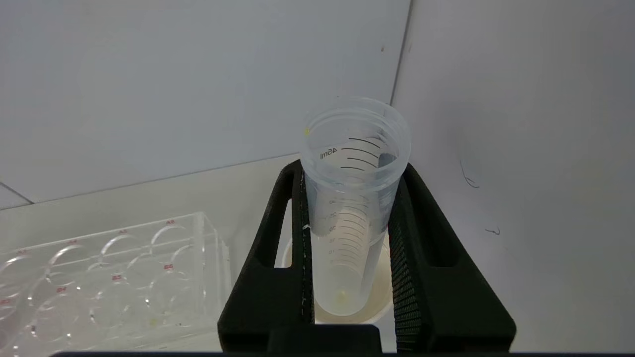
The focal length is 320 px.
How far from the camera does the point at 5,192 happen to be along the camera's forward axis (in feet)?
1.068

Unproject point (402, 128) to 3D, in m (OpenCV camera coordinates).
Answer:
(0.038, -0.025, 0.149)

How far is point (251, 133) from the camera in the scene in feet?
1.100

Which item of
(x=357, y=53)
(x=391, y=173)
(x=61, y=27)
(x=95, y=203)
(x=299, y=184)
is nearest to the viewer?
(x=391, y=173)

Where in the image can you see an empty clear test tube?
(353, 198)

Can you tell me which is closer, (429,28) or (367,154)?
(367,154)

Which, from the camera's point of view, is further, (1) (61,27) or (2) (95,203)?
(2) (95,203)

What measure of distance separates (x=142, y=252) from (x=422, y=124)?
0.834 ft

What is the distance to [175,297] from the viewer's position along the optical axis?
247mm

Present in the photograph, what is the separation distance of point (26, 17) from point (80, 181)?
0.178 meters

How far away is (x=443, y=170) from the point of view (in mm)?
266

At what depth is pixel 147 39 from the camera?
0.234 m

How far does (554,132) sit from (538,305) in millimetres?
104

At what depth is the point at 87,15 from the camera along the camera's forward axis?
0.699 feet

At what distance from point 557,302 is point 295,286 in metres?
0.155

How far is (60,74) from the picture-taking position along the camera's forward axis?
24.0 centimetres

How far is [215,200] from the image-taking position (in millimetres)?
345

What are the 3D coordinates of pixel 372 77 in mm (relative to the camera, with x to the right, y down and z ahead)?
(51, -101, 309)
